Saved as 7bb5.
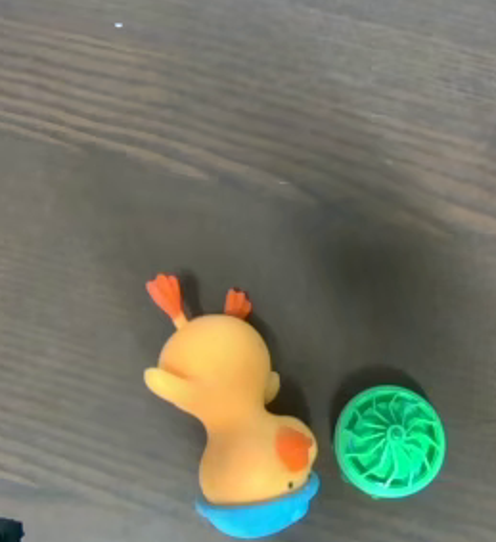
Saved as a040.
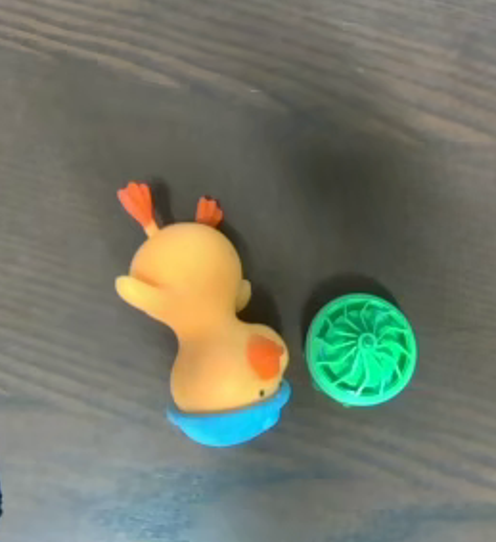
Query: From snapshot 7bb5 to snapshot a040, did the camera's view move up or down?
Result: Down
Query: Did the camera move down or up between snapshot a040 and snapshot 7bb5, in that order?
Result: Up
